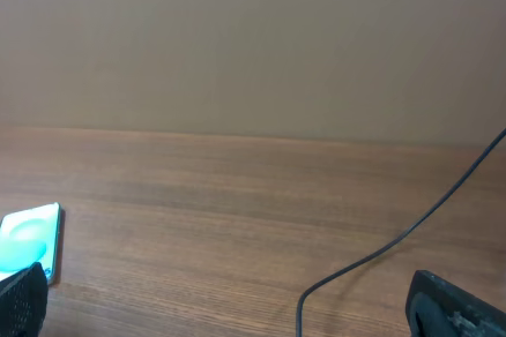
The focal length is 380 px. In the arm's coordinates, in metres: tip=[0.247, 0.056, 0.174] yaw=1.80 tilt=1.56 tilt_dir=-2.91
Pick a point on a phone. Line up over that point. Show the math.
Phone: at (27, 239)
Going straight down, the gripper lands: below the picture
Gap right in the picture ≈ -0.235 m
Gap up in the picture ≈ 0.257 m
Picture right, in the arm's axes = (cos(yaw), sin(yaw)) = (cos(1.80), sin(1.80)) = (-0.227, 0.974)
Picture up, in the arm's axes = (-sin(yaw), cos(yaw)) = (-0.974, -0.227)
Move = gap right × picture right + gap up × picture up = -0.235 × (-0.227, 0.974) + 0.257 × (-0.974, -0.227) = (-0.197, -0.287) m
New position = tip + move = (0.247, 0.056) + (-0.197, -0.287) = (0.050, -0.231) m
Length of the move = √((-0.197)² + (-0.287)²) = 0.348 m
Lined up before moving (within 0.02 m)? 0.348 ≥ 0.02, so no
